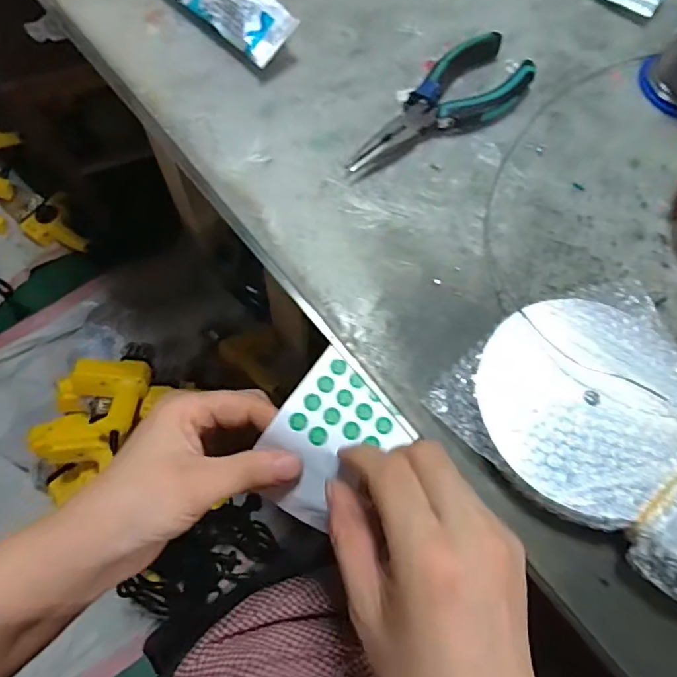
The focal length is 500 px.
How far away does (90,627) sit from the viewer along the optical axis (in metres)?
0.91

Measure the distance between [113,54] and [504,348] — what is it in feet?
1.09

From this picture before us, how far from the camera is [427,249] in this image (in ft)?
1.03

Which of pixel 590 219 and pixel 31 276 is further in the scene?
pixel 31 276

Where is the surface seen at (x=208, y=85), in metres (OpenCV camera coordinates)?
(-0.091, -0.177, 0.344)

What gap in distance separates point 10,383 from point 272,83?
95.4cm

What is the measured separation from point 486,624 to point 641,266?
245 millimetres

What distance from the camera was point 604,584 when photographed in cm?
25.4

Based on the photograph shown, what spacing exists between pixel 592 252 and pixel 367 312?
6.01 inches

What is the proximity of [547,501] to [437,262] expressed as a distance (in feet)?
0.48

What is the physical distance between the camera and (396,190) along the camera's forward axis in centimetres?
32.7

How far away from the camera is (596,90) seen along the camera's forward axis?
368 millimetres

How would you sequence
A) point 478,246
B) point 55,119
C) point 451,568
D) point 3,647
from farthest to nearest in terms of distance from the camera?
point 55,119, point 478,246, point 3,647, point 451,568

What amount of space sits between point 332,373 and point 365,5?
0.30 metres

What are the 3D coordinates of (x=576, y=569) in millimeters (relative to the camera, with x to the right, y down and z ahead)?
(119, 115, 255)

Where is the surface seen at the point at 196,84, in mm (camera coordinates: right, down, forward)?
(-99, -178, 343)

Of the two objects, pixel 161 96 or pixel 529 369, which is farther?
pixel 161 96

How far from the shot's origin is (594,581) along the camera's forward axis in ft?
0.83

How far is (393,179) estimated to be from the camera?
1.077ft

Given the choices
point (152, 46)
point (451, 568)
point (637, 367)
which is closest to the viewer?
point (451, 568)

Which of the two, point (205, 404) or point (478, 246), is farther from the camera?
point (478, 246)

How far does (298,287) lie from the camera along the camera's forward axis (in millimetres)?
296

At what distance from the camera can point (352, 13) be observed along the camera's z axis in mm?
380
